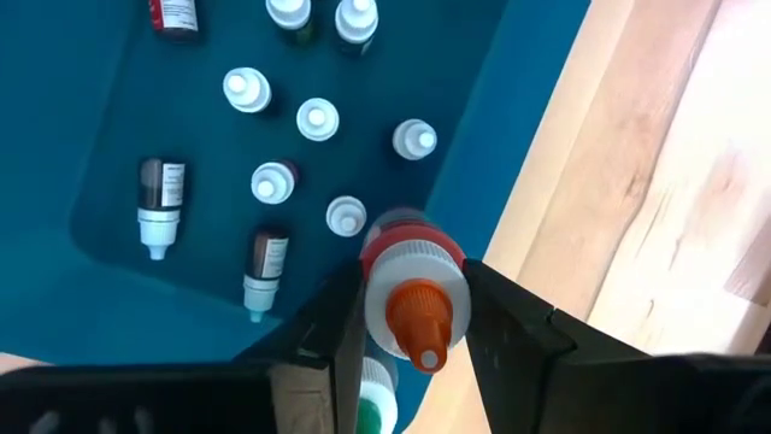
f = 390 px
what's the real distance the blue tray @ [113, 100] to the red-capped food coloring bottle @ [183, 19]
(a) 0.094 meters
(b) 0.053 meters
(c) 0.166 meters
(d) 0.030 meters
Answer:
b
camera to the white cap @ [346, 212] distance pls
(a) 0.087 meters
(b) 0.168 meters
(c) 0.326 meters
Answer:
b
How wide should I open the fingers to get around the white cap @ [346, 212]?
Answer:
0.017 meters.
